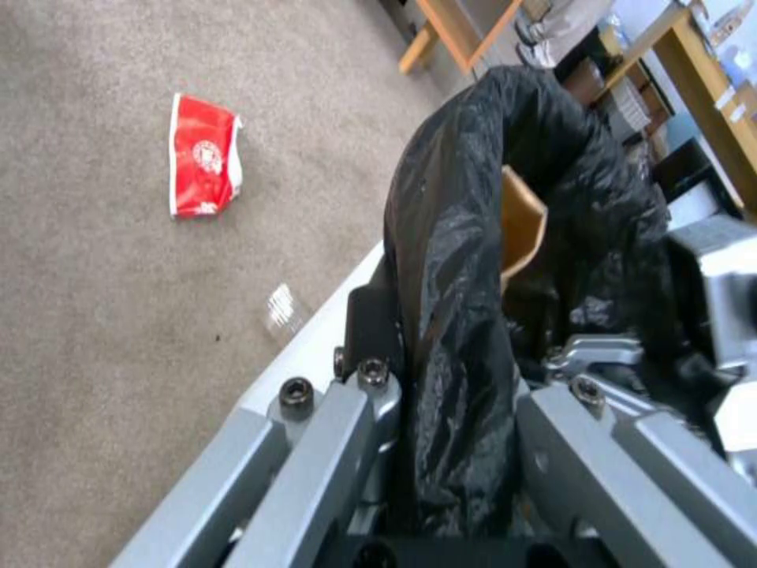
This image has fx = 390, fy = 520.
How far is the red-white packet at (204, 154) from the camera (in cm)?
56.5
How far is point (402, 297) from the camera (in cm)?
10.0
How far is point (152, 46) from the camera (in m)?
0.603
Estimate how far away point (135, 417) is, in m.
0.414
